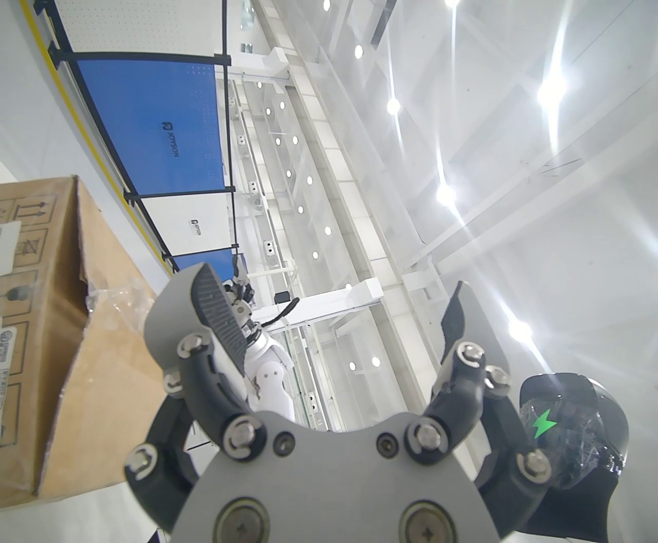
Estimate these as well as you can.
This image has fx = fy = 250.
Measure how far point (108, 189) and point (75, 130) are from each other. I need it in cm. A string stretched from point (108, 189) to point (75, 130) would measure 59.5 cm.
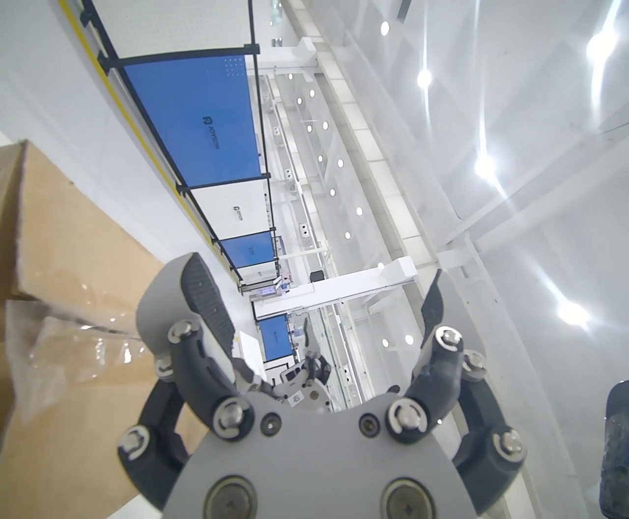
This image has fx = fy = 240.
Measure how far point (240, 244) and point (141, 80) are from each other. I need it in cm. A string stretched from point (240, 244) to point (141, 80) would measure 301.8 cm.
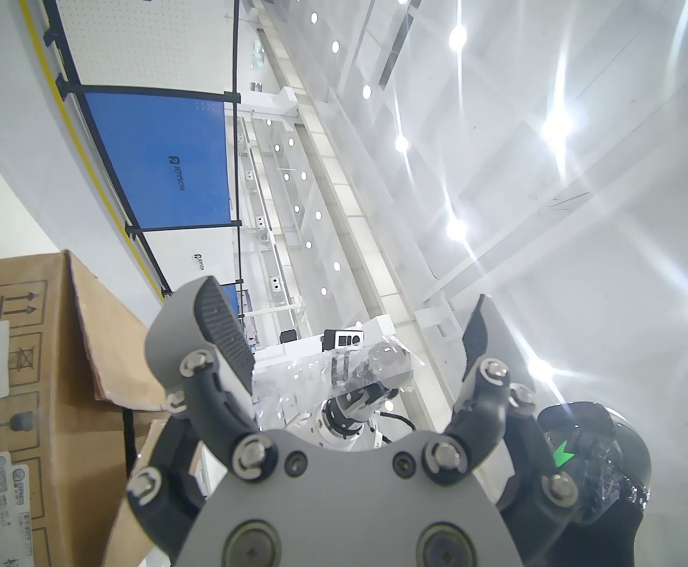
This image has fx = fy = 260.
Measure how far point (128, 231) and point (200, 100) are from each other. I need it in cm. A string stretched from point (128, 231) to point (200, 100) would measure 160.9 cm.
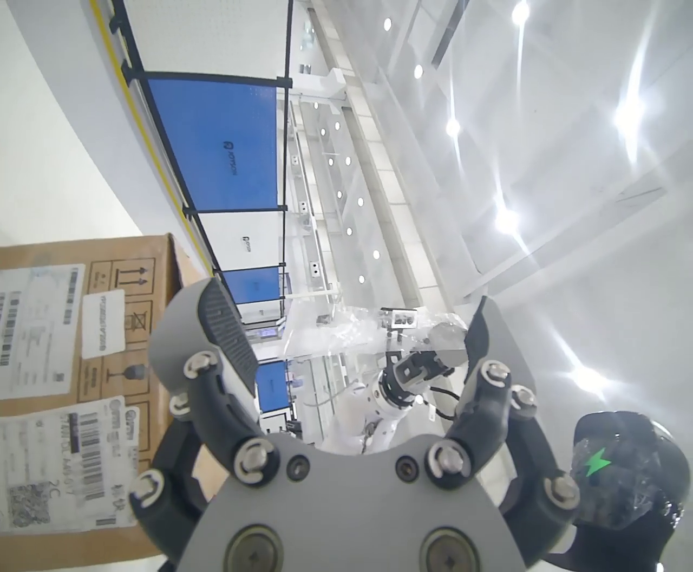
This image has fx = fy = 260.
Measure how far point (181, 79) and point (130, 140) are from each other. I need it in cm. A string stretched from point (181, 79) to point (130, 140) would measure 57.0 cm.
